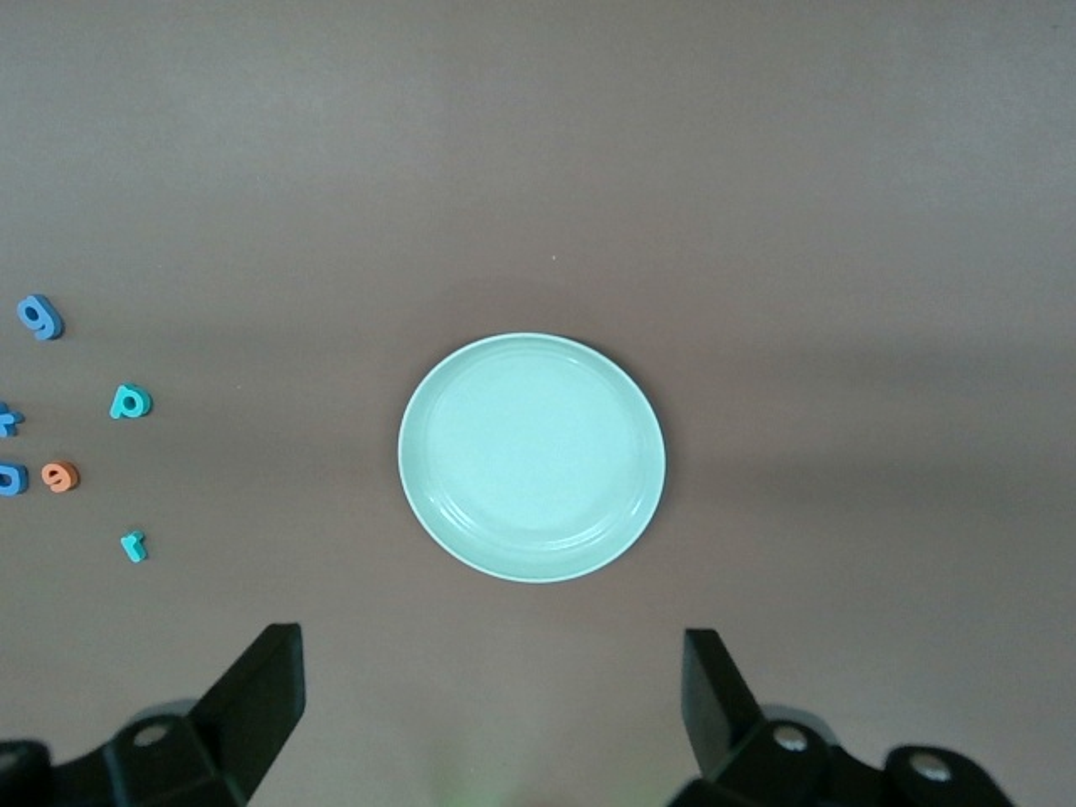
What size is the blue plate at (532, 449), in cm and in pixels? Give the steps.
Physical size ~ 19.6 cm
Opposite edges: (438, 365), (623, 550)
Size in the image = sqrt((623 - 438)**2 + (550 - 365)**2) = 262 px
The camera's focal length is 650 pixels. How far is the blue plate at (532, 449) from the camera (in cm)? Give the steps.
Depth = focal length * physical size / size in the image = 650 * 19.6 / 262 = 48.6 cm
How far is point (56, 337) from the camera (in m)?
0.52
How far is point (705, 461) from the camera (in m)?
0.49
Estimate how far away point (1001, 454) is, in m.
0.47
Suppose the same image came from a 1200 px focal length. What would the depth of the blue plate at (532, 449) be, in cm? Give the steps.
Depth = focal length * physical size / size in the image = 1200 * 19.6 / 262 = 89.8 cm
